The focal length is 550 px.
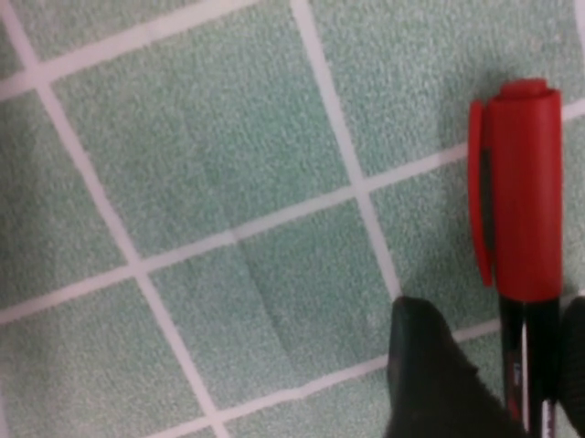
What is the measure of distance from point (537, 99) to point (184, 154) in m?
0.062

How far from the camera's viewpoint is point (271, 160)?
10.5 centimetres

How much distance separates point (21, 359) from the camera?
11.6 centimetres

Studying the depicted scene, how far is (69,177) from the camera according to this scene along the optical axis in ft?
0.345

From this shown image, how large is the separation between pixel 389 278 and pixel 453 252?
14 millimetres

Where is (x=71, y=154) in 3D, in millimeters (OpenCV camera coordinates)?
(-40, -13, 104)

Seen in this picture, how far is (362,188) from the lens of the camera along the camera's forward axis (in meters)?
0.108

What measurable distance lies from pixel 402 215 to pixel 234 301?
3.8 centimetres

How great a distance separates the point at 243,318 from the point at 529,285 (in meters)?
0.056

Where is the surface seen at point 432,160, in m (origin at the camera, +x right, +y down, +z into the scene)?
(0.028, -0.013, 0.106)

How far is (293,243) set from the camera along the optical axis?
0.111 m

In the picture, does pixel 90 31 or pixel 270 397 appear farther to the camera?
pixel 270 397

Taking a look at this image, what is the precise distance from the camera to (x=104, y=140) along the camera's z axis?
0.339ft

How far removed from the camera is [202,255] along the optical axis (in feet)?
0.363

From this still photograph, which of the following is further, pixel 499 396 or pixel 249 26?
pixel 499 396

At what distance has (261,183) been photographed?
0.107m
